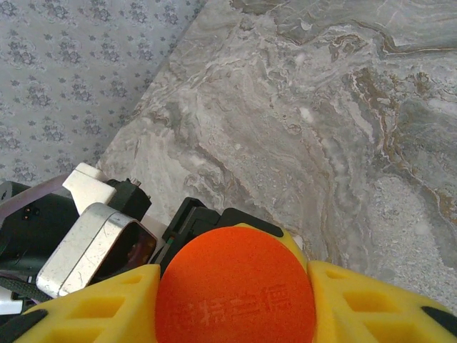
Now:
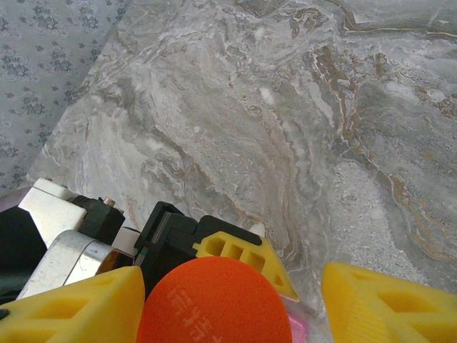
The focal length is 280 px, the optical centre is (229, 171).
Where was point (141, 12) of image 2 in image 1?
[191, 45]
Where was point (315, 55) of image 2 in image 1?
[354, 76]
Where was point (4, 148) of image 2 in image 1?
[64, 164]
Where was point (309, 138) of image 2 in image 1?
[349, 154]
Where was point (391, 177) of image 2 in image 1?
[437, 192]
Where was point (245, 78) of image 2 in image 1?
[286, 100]
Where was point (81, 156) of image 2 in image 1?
[129, 171]
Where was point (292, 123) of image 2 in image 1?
[331, 140]
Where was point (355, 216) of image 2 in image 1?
[398, 231]
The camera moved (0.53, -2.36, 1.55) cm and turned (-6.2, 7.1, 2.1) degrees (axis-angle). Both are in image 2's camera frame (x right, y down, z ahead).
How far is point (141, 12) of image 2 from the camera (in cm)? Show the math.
In image 1: (191, 45)
Lens distortion: small
Without the rotation = (191, 45) rotated by (6.2, -7.1, -2.1) degrees = (146, 5)
Parallax in y = 5 − 12 = -7 px, too small to triangulate
Depth ≈ 58.2 cm
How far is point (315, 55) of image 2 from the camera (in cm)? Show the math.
In image 1: (354, 76)
Lens distortion: small
Without the rotation = (354, 76) rotated by (6.2, -7.1, -2.1) degrees = (315, 42)
Parallax in y = 42 − 55 = -13 px
Pixels from centre = 42 − 171 = -129 px
Depth = (focal length × move down − pixels from centre × move ahead) / parallax = (280 × (-2.36) − (-129) × 1.55) / (-13) = (-660.8 − (-199.95)) / (-13) = -460.85 / (-13) = 35.5 cm
